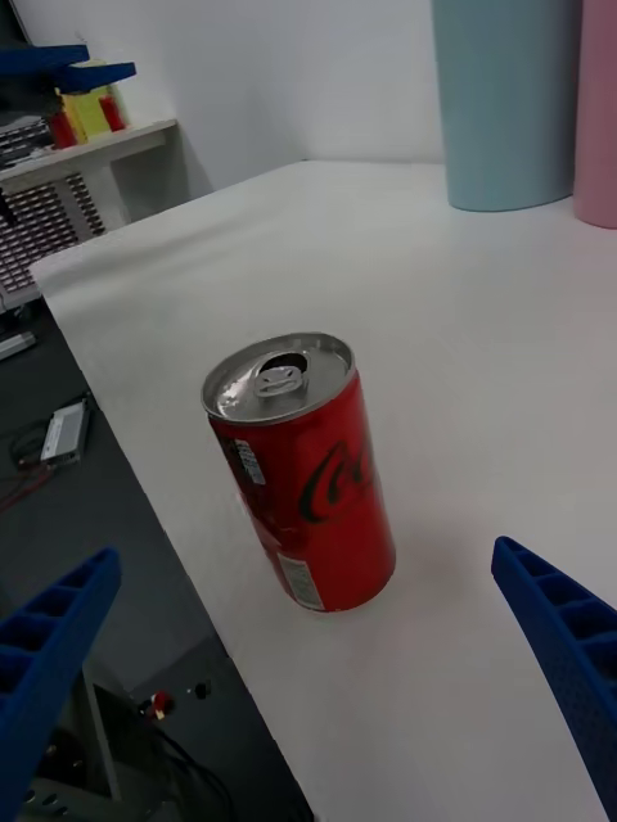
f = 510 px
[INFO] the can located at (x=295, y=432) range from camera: 14.9 centimeters.
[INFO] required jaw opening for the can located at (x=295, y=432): 4.7 centimeters.
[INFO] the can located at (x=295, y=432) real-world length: 11.0 centimeters.
